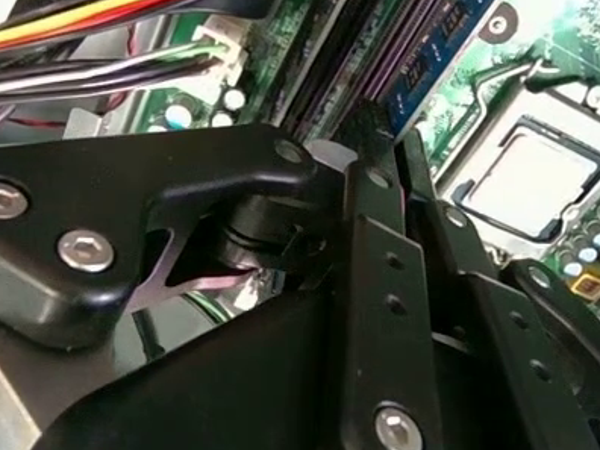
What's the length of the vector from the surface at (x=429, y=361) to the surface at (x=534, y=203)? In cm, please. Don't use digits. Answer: thirteen centimetres
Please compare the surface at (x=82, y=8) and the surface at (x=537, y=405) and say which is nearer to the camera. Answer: the surface at (x=537, y=405)
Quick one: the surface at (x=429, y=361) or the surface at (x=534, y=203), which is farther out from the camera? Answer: the surface at (x=534, y=203)
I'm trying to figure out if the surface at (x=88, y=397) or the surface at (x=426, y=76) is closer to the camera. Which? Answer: the surface at (x=88, y=397)
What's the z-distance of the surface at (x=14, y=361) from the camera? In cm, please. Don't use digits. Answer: seven centimetres
